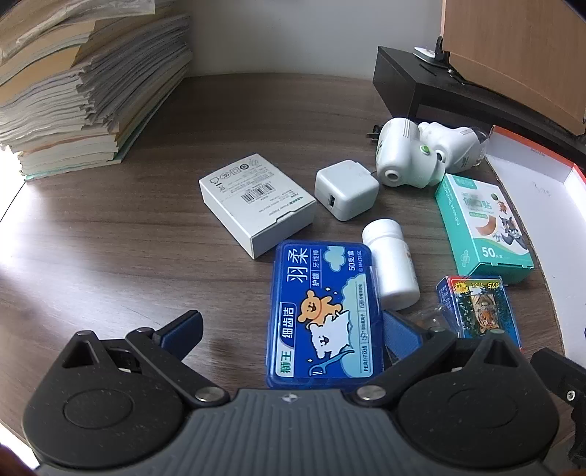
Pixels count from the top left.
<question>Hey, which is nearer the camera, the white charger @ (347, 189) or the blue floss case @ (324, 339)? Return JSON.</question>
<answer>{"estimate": "blue floss case"}</answer>
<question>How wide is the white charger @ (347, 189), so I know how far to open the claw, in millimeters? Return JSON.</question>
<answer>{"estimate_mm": 48}</answer>
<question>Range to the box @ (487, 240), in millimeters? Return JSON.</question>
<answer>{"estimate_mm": 175}</answer>
